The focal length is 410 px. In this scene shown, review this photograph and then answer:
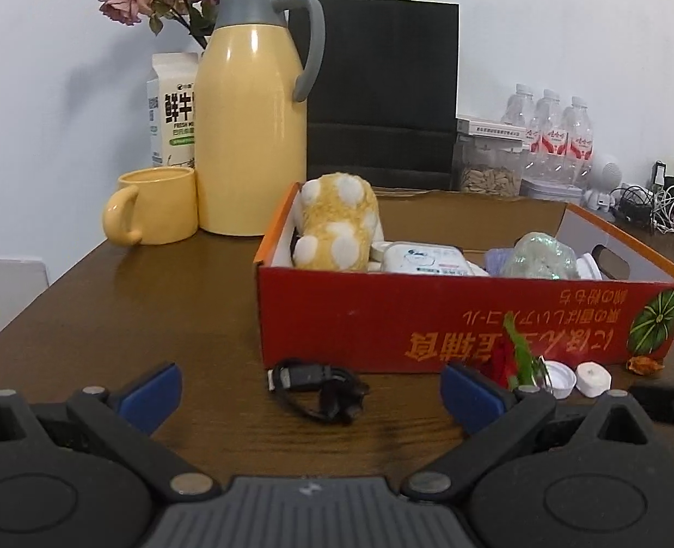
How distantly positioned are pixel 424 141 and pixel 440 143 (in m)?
0.02

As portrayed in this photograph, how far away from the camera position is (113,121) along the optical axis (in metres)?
0.64

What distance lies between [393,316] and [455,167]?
462 mm

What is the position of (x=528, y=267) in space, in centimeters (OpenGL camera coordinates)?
(13.8, 0.4, -27.0)

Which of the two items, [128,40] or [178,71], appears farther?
[128,40]

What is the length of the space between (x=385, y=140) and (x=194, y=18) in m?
0.34

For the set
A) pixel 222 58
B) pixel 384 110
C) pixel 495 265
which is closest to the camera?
pixel 495 265

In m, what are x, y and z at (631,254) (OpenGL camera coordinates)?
(0.278, 0.016, -0.309)

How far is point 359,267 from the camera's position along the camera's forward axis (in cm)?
28.3

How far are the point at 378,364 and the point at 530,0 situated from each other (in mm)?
739

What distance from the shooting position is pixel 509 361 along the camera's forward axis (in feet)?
0.62

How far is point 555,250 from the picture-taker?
0.873 ft

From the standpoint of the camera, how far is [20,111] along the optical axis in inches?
23.94

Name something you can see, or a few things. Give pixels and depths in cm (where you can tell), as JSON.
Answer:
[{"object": "black cable", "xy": [314, 389]}, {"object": "plush toy", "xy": [336, 223], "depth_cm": 29.8}, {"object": "red cardboard box", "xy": [451, 321], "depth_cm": 22.8}]

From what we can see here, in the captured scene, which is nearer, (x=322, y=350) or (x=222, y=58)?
(x=322, y=350)

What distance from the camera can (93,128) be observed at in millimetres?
642

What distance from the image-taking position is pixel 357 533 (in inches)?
1.94

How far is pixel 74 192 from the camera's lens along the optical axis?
0.69 metres
